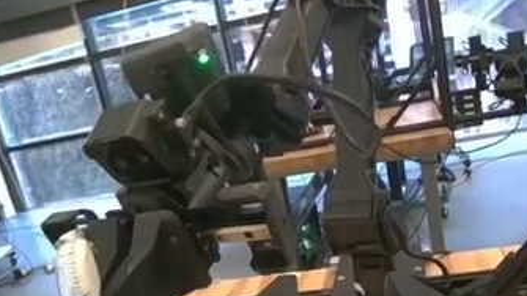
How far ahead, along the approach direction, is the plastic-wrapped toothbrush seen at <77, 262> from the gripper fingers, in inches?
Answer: 5.9
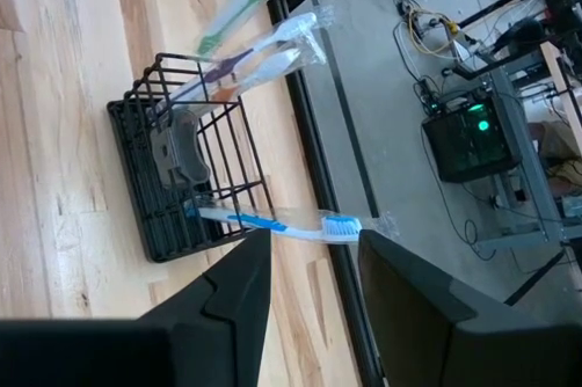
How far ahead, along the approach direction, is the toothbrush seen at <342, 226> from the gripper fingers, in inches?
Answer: 5.2
